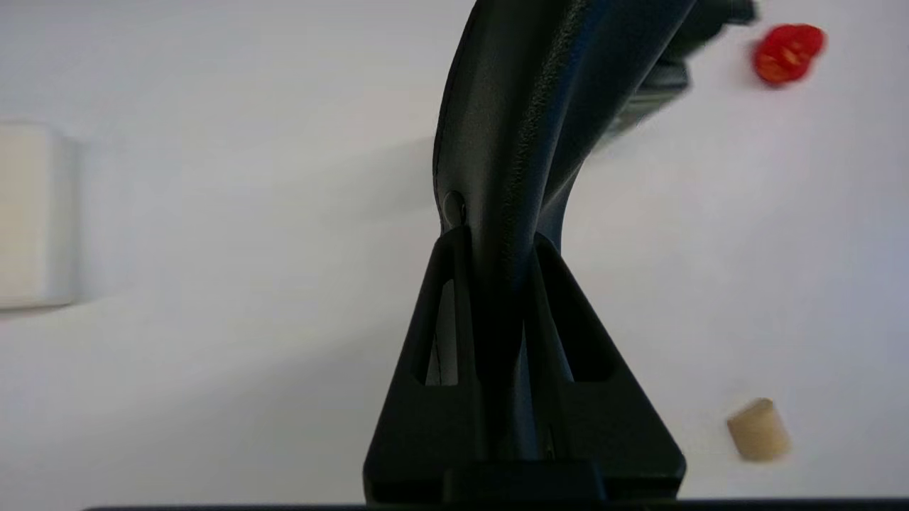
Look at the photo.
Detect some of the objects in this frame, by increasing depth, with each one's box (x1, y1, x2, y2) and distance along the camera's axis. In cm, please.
white box: [0, 123, 77, 309]; 20.7 cm
red plastic toy: [753, 24, 825, 86]; 34.4 cm

